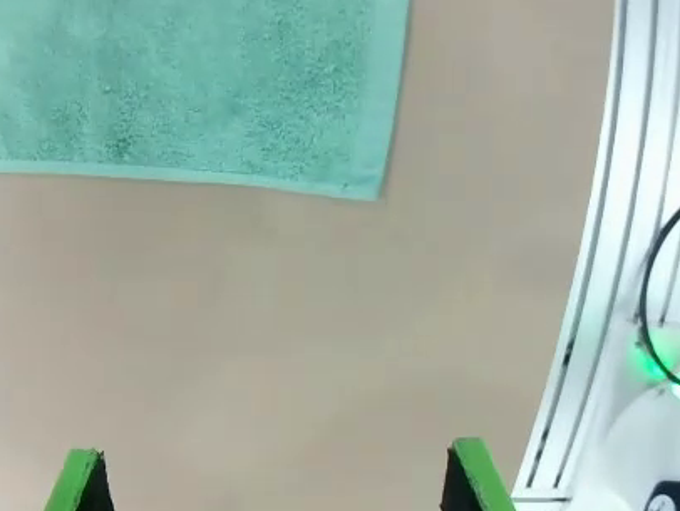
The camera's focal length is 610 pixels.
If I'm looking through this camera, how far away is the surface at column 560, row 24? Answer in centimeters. That's 29.6 cm.
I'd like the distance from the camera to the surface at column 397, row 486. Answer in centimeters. I'd estimate 37.0 cm.
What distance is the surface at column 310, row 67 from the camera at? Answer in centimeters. 29.8 cm.
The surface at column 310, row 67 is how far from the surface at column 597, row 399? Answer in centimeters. The distance is about 40.0 cm.
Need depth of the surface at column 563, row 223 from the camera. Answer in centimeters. It's roughly 32.5 cm from the lens.
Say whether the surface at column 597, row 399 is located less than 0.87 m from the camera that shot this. Yes.
